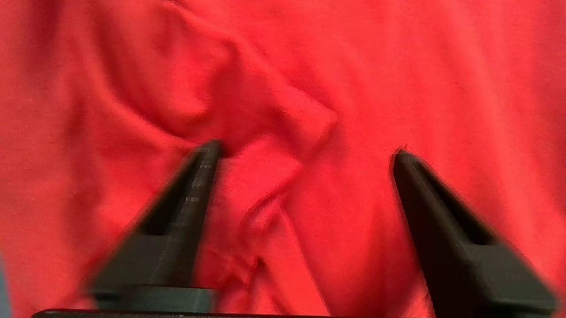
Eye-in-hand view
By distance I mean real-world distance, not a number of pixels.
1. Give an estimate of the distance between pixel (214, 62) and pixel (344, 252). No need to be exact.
Just about 10 centimeters.
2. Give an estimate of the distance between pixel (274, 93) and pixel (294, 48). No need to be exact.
Just about 3 centimeters.
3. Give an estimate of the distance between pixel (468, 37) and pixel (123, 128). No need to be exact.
Just about 18 centimeters.
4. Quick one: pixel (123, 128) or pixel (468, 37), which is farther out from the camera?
Pixel (468, 37) is further away.
